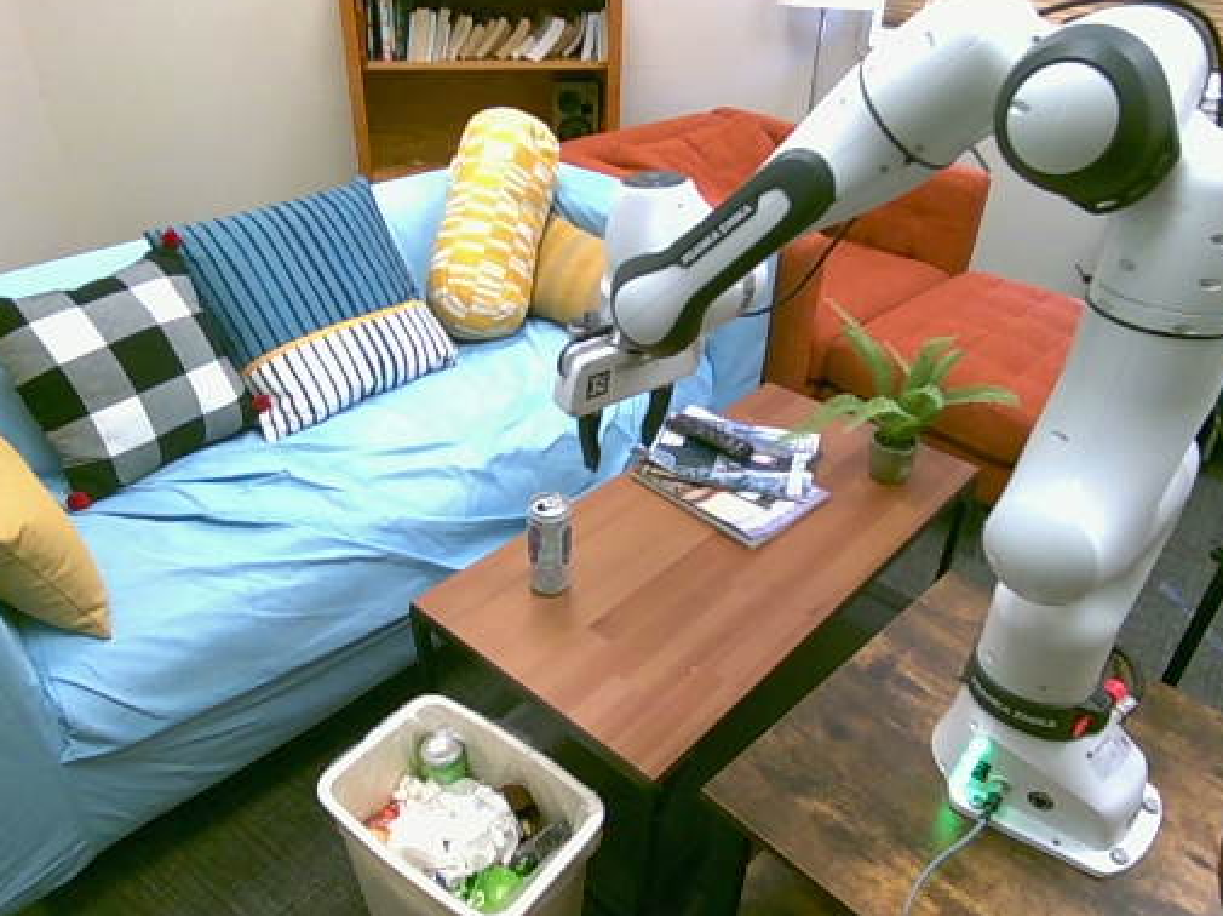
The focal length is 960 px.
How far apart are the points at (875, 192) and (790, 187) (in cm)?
7.1
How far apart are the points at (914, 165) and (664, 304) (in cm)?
23.8
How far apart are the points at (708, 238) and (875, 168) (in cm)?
14.7
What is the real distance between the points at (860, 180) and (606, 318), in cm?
33.8
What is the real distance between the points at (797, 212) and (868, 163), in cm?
6.4
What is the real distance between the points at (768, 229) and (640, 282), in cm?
13.5
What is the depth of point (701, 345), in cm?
113.3
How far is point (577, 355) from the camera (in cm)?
103.7
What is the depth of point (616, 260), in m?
0.99
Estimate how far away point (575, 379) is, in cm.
103.6
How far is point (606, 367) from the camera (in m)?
1.06
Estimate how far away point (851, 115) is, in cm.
75.8
